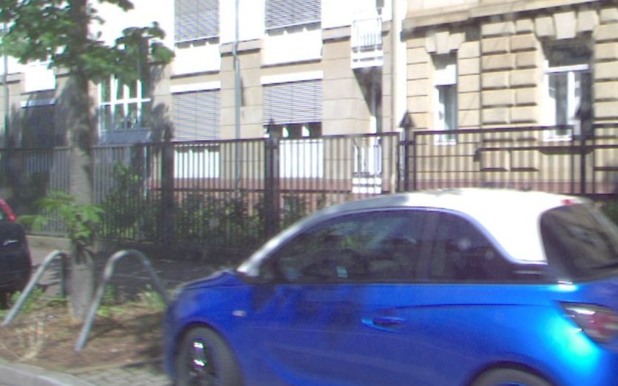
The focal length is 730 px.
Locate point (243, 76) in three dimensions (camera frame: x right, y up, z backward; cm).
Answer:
(-172, 308, -2065)

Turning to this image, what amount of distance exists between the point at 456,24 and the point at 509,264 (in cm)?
1292

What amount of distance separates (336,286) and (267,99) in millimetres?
16008

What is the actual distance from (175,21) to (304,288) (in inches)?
762

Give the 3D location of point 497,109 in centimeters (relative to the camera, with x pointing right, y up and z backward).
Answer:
(402, 170, -1512)

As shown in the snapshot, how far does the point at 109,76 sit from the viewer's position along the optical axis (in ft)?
24.7

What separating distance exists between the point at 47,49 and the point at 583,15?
1033 cm

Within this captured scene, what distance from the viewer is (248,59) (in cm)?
2050

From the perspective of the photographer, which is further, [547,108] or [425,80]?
[425,80]

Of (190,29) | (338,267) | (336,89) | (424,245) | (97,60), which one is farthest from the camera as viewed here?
(190,29)

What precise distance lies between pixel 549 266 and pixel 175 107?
19.9 meters

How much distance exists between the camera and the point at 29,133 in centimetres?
2826

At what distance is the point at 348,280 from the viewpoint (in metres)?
4.30

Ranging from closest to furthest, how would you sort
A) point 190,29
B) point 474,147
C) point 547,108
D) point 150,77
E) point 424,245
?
point 424,245, point 547,108, point 474,147, point 190,29, point 150,77

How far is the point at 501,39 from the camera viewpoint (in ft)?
49.3

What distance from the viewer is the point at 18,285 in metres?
9.65

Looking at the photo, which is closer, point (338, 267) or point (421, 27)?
point (338, 267)

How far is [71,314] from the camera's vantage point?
7.51 m

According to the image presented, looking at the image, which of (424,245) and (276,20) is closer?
(424,245)

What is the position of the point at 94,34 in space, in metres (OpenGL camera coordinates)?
(-2.15, 1.58, -8.00)

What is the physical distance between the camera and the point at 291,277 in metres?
4.83

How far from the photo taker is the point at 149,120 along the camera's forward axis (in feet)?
81.2

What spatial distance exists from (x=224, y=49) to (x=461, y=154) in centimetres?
817
